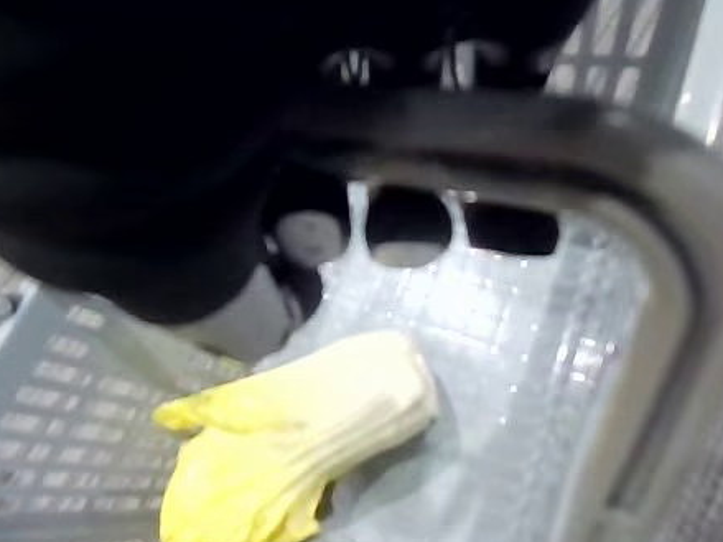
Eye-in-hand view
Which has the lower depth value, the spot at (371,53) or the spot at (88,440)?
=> the spot at (371,53)
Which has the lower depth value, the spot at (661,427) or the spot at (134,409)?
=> the spot at (661,427)
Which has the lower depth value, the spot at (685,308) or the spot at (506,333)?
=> the spot at (685,308)
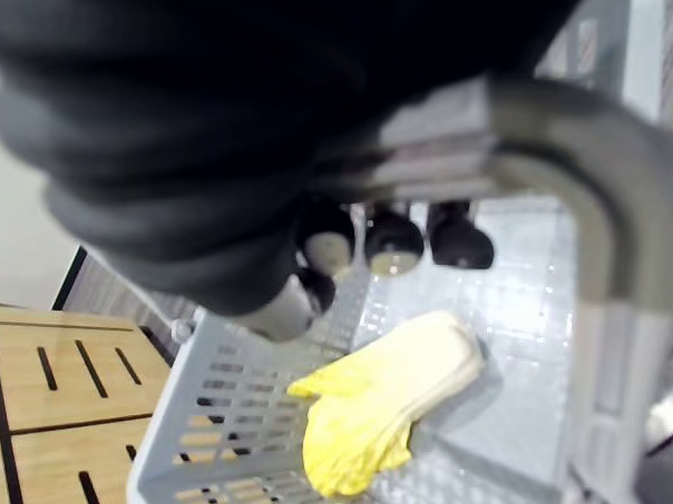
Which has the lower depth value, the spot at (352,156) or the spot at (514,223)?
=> the spot at (352,156)
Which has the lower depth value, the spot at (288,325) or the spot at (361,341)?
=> the spot at (288,325)
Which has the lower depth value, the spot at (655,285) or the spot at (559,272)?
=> the spot at (655,285)
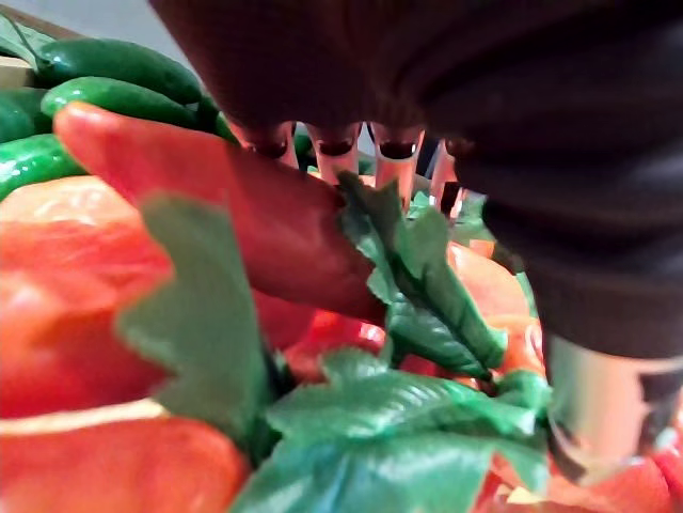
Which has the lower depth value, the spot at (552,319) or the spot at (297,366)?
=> the spot at (552,319)
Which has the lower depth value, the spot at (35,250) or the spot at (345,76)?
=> the spot at (345,76)
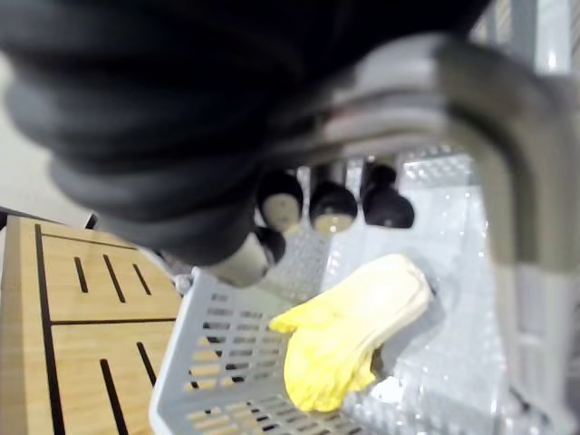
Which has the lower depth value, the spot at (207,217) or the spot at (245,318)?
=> the spot at (207,217)
